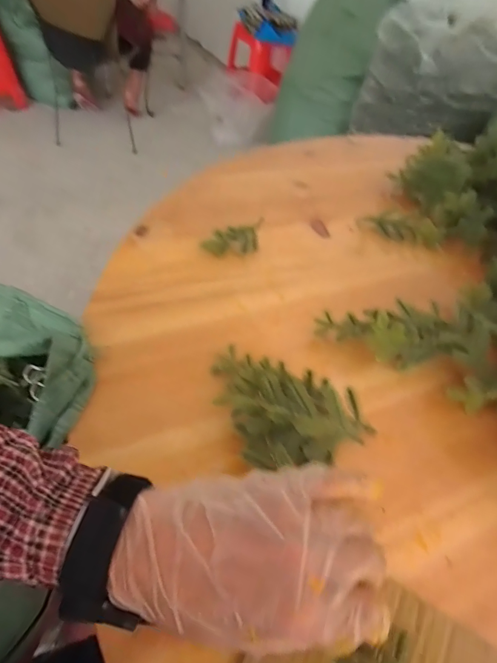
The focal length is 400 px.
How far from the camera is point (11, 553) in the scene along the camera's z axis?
0.196 m

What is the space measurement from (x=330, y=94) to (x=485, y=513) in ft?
7.709

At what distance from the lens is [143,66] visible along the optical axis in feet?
7.374

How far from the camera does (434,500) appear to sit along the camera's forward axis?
34.6 centimetres

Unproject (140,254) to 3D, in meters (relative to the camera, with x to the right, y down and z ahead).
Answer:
(-0.142, -0.100, 0.519)

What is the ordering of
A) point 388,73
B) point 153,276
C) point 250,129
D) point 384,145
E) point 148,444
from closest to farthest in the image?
point 148,444, point 153,276, point 384,145, point 388,73, point 250,129

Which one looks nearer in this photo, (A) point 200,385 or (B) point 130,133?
(A) point 200,385

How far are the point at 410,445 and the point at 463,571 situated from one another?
0.106 meters

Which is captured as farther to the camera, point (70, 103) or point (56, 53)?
point (70, 103)

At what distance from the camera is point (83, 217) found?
1.750 metres

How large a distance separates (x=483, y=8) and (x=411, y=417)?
1681 mm

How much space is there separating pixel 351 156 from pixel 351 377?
0.552 metres

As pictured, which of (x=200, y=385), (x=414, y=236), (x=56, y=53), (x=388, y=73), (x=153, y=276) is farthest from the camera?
(x=56, y=53)

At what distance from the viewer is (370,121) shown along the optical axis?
1547mm

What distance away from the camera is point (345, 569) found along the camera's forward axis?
187mm

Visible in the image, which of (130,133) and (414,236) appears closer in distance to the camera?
(414,236)

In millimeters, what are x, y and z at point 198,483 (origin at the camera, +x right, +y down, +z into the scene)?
(-28, 84, 219)

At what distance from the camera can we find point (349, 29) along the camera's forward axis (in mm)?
1974

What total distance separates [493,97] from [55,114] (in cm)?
206.5

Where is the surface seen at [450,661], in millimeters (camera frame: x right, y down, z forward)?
(136, 222, 267)

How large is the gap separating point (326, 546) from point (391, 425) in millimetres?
227

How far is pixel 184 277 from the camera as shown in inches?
19.98

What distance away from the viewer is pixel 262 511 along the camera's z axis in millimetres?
199
